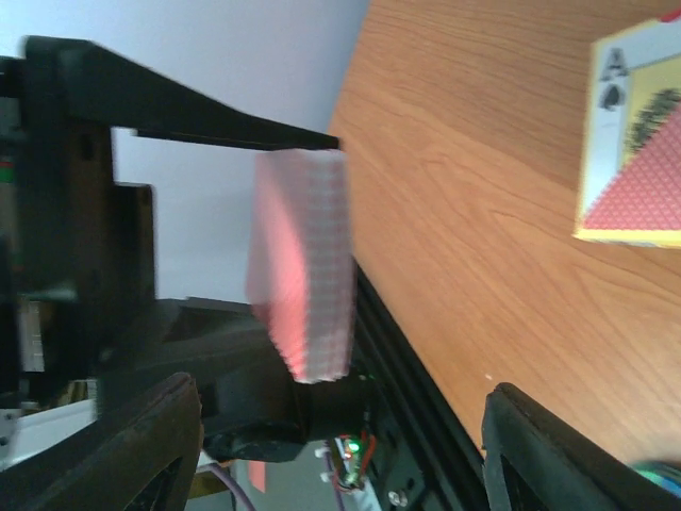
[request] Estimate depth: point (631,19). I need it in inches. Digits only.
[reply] 8
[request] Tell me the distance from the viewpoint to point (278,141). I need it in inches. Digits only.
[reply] 5
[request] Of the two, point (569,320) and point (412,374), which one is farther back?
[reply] point (412,374)
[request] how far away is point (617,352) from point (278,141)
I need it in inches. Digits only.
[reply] 7
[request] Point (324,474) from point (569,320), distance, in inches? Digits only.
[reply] 12
